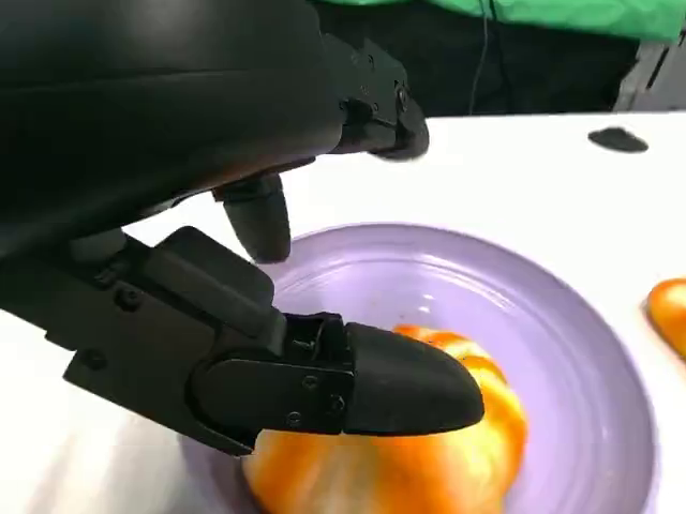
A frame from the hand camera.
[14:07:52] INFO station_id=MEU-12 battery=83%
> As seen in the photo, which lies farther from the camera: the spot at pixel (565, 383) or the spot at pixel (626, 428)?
the spot at pixel (565, 383)
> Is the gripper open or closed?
It's open.
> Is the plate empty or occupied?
Occupied
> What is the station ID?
The station ID is MEU-12.
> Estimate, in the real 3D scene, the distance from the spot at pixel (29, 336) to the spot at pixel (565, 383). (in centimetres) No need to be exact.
29 centimeters
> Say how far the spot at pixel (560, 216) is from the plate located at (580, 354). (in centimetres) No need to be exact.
17 centimeters
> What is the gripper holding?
The gripper doesn't appear to be holding anything.
